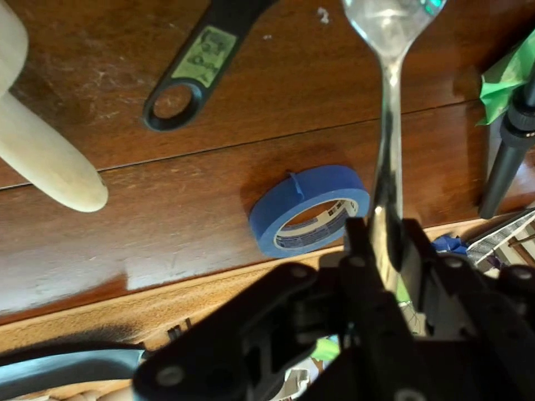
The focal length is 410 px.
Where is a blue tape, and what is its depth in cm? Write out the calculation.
Pixel: (323, 184)
Endpoints: (255, 237), (360, 181)
Apparent span = sqrt((360 - 255)**2 + (237 - 181)**2) = 119 px
Actual span ~ 10.1 cm
Distance from the camera = focal length * actual span / apparent span = 410 * 10.1 / 119 = 34.8 cm
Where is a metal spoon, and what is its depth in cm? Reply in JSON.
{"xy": [388, 21], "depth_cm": 15.0}
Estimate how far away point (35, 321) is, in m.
0.349
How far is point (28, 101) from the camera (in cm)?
18.4
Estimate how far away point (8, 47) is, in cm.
12.3
